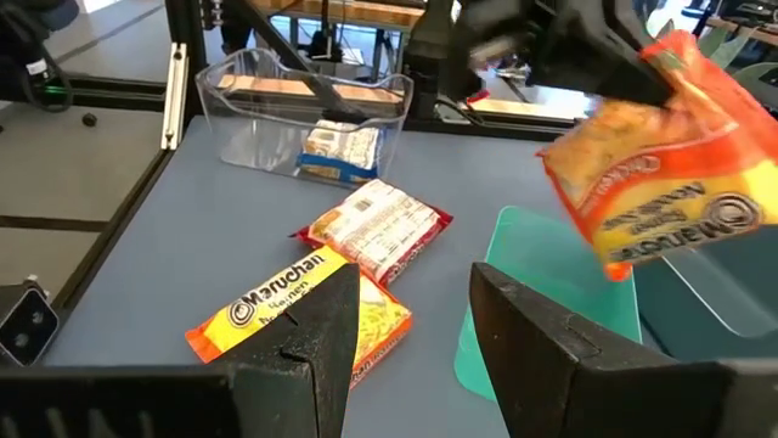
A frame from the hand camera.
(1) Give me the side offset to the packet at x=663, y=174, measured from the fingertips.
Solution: Right by 151 mm
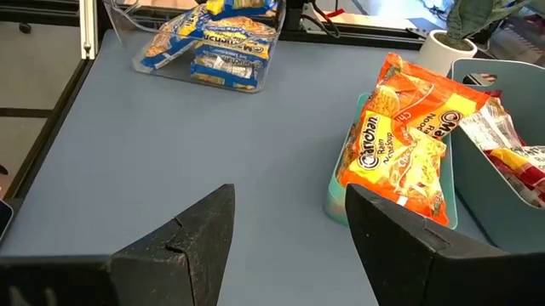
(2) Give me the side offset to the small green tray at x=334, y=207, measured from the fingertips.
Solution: Right by 61 mm
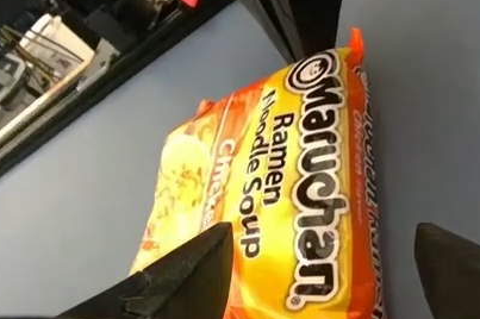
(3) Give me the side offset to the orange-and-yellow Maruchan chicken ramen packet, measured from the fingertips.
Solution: Left by 9 mm
